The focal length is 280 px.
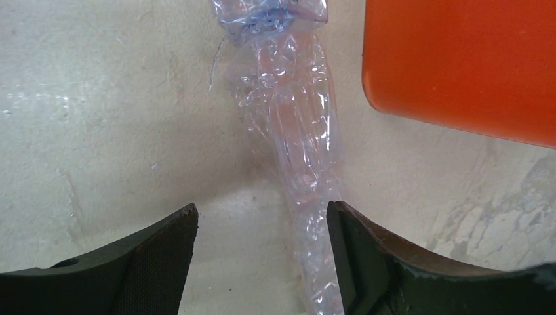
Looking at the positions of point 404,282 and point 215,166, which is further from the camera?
point 215,166

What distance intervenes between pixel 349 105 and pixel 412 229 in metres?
0.134

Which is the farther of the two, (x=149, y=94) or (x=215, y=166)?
(x=215, y=166)

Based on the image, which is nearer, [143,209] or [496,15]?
[496,15]

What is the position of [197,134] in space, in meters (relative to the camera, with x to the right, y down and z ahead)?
(-0.049, -0.015, 0.163)

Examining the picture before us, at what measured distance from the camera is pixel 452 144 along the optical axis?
245 millimetres

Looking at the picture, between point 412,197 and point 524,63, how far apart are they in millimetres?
154

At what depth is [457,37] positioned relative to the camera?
0.423 ft

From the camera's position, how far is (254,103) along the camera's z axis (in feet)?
0.560

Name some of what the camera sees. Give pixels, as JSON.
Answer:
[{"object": "crushed clear bottle", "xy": [295, 131]}]

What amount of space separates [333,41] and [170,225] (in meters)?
0.147

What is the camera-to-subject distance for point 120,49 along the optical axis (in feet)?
0.456

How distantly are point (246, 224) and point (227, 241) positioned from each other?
0.017 m

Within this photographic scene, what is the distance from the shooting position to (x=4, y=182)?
0.441 ft

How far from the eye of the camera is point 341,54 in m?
0.185

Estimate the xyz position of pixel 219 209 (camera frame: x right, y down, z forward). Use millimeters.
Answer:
(-40, 31, 179)

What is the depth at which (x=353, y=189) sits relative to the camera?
0.706 ft

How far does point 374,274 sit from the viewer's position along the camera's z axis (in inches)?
3.20
